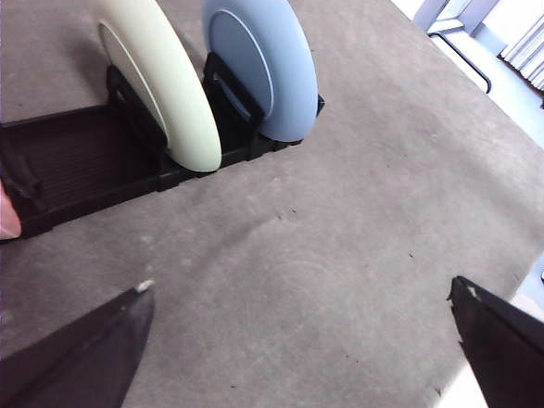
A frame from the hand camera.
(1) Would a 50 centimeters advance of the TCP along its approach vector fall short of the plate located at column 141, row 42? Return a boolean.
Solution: false
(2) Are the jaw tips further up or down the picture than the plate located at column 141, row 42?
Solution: down
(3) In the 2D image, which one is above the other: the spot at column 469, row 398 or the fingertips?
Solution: the fingertips
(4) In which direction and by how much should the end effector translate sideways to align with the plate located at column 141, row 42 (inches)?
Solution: 4.7 left
